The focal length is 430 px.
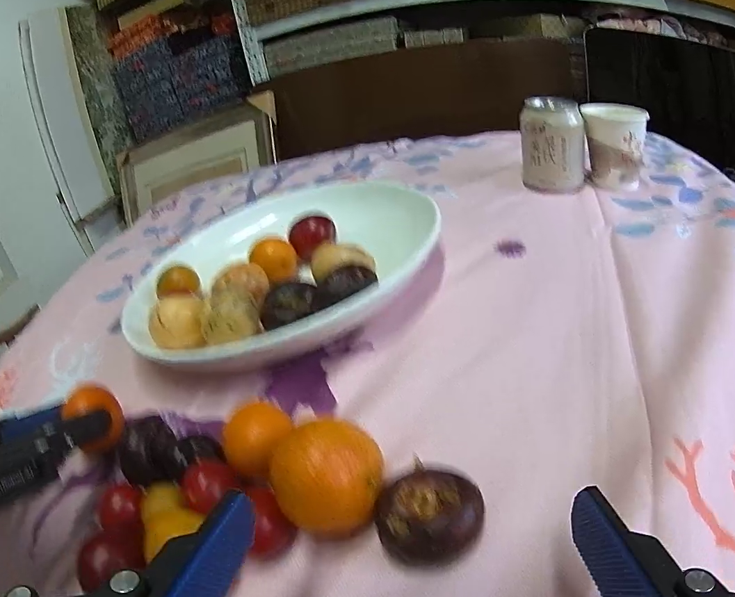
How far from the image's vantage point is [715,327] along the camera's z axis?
181 mm

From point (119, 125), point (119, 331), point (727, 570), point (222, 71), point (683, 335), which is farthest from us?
point (119, 125)

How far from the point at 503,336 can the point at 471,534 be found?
0.127 metres

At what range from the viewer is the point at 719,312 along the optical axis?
0.188 meters

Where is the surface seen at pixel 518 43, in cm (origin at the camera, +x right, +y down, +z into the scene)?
(35.9, -68.6, 92.7)

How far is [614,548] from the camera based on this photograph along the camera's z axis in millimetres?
71

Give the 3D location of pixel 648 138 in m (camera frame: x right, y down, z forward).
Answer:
(0.400, -0.261, 0.508)

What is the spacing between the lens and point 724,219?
0.912 feet

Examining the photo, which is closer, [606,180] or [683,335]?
[683,335]

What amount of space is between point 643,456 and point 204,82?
5.069 feet

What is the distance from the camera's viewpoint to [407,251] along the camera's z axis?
1.016ft

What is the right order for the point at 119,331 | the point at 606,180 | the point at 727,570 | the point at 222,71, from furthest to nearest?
the point at 222,71 > the point at 606,180 > the point at 119,331 > the point at 727,570

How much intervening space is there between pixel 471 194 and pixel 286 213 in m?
0.184

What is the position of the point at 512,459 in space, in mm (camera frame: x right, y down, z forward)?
(63, 69, 168)

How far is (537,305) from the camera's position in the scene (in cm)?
25.1

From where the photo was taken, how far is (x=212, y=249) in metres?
0.396

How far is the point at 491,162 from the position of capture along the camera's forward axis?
484 millimetres

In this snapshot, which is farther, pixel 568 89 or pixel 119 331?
pixel 568 89

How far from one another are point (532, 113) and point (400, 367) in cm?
29.4

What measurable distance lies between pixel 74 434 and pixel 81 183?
146.3 centimetres

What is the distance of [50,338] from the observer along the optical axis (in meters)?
0.374

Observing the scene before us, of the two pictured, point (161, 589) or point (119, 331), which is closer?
point (161, 589)

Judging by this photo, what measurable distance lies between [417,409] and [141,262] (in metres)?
0.421
